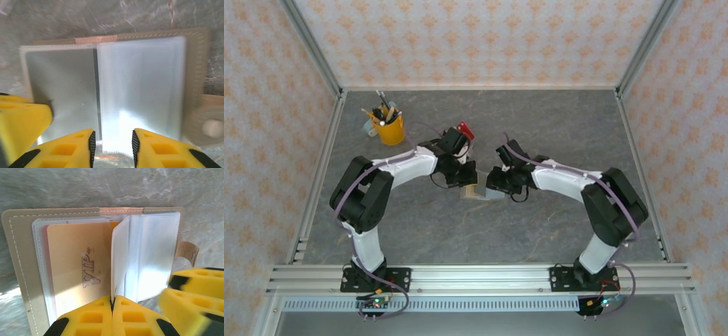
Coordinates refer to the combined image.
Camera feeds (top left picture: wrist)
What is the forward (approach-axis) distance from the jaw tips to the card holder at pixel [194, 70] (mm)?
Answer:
about 15 millimetres
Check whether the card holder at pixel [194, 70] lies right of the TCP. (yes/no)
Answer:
yes
